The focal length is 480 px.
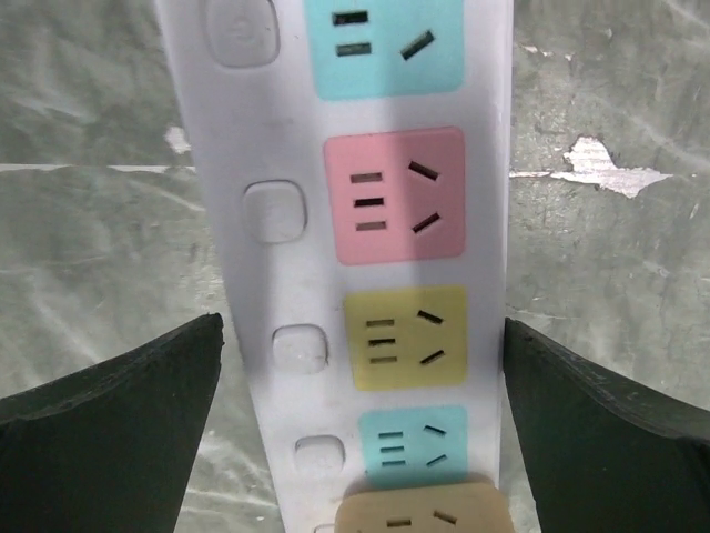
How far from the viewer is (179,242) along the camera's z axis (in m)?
0.160

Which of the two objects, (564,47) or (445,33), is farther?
(564,47)

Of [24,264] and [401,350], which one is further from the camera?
[24,264]

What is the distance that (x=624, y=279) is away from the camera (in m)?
0.161

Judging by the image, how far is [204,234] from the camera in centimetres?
15.8

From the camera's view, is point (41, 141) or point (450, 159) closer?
point (450, 159)

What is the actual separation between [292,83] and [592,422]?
0.093 metres

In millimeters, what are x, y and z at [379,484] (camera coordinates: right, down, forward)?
(8, 71, 155)

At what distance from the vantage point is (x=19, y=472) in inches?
2.66

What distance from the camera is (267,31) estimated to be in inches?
4.10

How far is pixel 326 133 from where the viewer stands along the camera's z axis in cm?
11.2

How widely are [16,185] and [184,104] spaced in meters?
0.079

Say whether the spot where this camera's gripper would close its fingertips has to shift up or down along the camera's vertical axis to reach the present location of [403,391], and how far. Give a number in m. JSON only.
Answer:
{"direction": "down", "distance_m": 0.019}

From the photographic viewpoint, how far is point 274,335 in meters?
0.135

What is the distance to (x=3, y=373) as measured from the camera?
18.3cm

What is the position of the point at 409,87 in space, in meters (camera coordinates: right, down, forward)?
(0.013, -0.040, 0.108)

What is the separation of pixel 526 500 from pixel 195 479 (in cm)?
14.4

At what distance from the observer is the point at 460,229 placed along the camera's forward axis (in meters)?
0.121

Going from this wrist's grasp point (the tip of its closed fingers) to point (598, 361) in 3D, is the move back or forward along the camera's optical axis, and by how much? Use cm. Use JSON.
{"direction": "forward", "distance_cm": 2.6}

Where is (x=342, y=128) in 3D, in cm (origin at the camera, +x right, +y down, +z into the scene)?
(-0.3, -3.2, 11.2)

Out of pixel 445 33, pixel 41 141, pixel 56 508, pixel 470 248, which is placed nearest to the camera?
pixel 56 508

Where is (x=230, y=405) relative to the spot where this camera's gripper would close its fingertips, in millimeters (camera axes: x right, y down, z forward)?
(-50, 36, 39)

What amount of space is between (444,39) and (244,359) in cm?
9.8

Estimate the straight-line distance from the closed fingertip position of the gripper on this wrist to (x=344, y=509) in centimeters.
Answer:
5.9

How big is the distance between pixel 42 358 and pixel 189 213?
8.3cm

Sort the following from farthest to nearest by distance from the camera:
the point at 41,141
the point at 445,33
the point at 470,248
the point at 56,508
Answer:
1. the point at 41,141
2. the point at 470,248
3. the point at 445,33
4. the point at 56,508

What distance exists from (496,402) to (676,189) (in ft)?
0.294
